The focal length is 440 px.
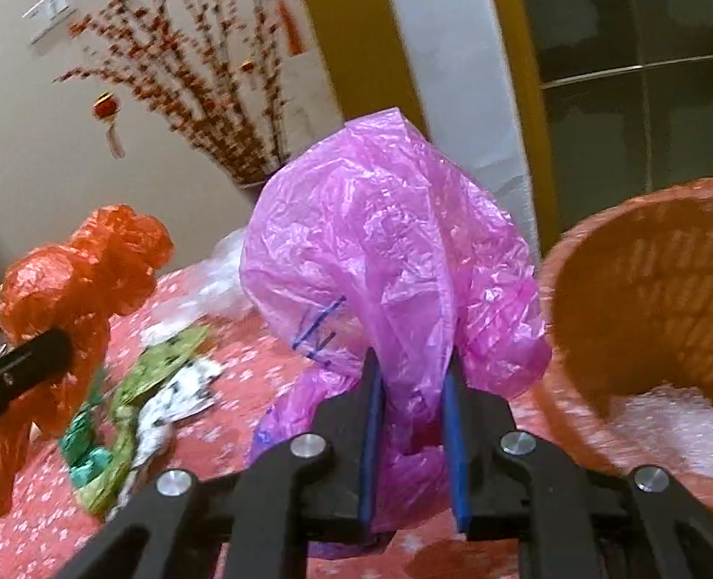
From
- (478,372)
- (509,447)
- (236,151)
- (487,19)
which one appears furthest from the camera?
(487,19)

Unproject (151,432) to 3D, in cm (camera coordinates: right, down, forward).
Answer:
(-14.8, 10.3, 27.8)

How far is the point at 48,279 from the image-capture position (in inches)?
6.66

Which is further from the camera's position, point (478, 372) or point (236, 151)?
point (236, 151)

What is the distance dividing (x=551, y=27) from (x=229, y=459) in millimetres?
1226

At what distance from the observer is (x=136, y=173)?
0.944 metres

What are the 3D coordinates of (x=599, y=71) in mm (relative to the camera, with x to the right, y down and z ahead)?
(689, -625, 1011)

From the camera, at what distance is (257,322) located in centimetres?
36.8

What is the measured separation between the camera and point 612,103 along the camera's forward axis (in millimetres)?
1061

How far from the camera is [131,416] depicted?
29.2 centimetres

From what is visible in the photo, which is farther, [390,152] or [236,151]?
[236,151]

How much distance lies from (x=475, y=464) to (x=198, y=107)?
588 millimetres

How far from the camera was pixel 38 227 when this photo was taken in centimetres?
102.3

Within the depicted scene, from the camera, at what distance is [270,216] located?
14.8 cm

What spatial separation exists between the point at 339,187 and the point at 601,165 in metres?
1.347

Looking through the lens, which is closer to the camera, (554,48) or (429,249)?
(429,249)

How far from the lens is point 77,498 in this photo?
0.258 metres

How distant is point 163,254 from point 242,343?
0.155 meters

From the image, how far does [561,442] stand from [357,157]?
16.8cm

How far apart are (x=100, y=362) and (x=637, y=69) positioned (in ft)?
4.660

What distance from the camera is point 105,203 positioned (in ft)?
3.239

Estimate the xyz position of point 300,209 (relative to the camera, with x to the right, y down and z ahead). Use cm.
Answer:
(-1.9, -2.6, 14.1)

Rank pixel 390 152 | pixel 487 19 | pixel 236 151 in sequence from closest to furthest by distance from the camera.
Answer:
pixel 390 152 → pixel 236 151 → pixel 487 19
